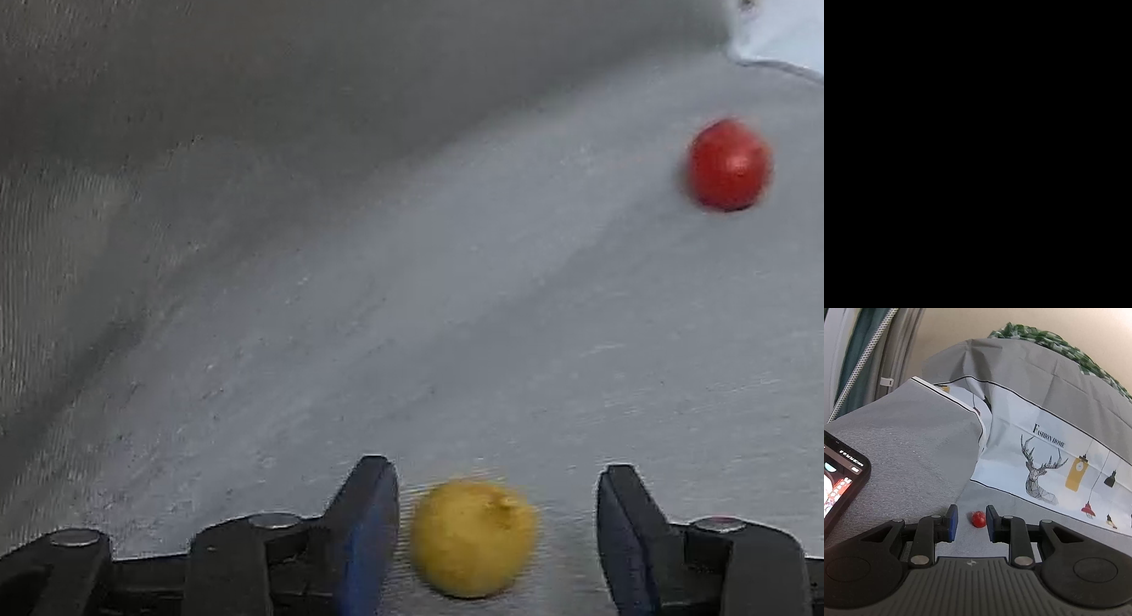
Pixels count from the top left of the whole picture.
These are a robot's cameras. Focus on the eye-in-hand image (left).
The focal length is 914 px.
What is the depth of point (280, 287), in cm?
26.1
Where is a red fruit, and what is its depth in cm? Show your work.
Position in the image: (728, 167)
Endpoints: (695, 201), (760, 136)
Size in the image = √((760 − 695)² + (201 − 136)²) = 92 px
Actual size ≈ 3.4 cm
Distance from the camera = focal length × actual size / size in the image = 914 × 3.4 / 92 = 33.8 cm
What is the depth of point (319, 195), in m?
0.265
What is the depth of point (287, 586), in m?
0.097
